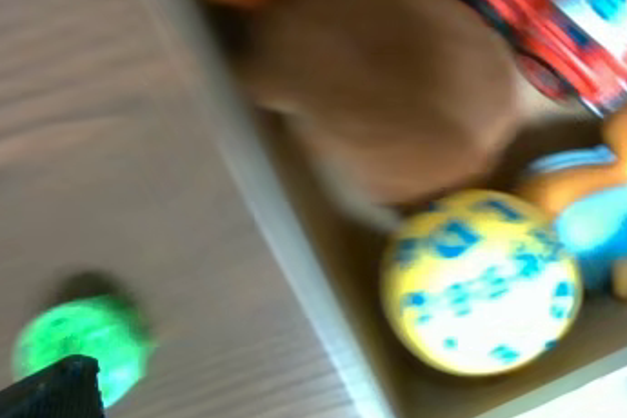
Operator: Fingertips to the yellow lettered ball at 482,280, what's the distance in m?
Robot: 0.094 meters
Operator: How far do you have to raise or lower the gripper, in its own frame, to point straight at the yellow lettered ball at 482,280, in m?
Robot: down by 0.036 meters
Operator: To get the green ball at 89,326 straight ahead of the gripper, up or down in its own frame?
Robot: down
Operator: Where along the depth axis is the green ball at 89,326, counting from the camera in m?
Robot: 0.264 meters
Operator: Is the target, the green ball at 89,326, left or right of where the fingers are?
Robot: left
